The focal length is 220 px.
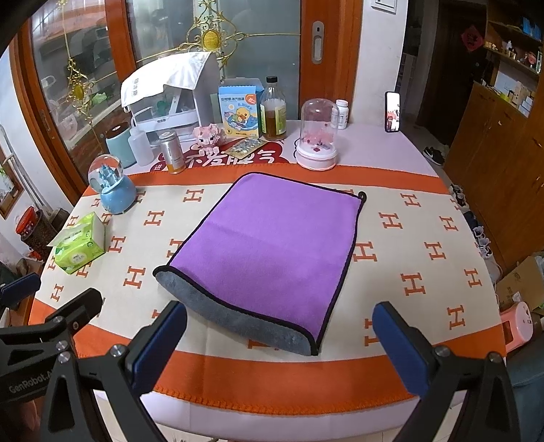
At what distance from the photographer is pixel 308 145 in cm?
52.1

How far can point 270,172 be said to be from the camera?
54.4cm

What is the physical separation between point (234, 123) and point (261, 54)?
0.966 feet

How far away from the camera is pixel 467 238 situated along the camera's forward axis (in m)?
0.386

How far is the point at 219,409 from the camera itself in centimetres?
22.1

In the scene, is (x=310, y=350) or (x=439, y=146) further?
(x=439, y=146)

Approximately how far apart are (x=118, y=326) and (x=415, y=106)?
3765 millimetres

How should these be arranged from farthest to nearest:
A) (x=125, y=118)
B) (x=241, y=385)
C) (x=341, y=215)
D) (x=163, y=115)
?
(x=125, y=118)
(x=163, y=115)
(x=341, y=215)
(x=241, y=385)

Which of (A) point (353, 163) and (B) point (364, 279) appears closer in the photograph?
(B) point (364, 279)

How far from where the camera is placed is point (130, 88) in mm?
510

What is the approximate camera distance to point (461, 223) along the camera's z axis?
0.417 metres

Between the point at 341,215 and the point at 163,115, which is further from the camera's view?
the point at 163,115

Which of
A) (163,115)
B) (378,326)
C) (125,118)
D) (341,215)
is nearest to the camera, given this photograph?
(378,326)

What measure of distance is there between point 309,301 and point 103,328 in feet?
1.264

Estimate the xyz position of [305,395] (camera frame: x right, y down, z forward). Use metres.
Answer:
(0.044, 0.237, 0.234)

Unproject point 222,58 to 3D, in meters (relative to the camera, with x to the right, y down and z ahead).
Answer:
(-0.172, -0.564, 0.607)

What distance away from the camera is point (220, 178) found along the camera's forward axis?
0.539 metres

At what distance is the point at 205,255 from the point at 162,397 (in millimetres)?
261

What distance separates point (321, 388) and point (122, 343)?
0.332m

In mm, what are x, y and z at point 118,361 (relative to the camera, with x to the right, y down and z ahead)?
(-61, 53, 58)

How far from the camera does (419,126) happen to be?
258.0 centimetres

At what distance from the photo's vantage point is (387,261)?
36.9cm

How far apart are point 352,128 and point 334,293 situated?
62.4cm
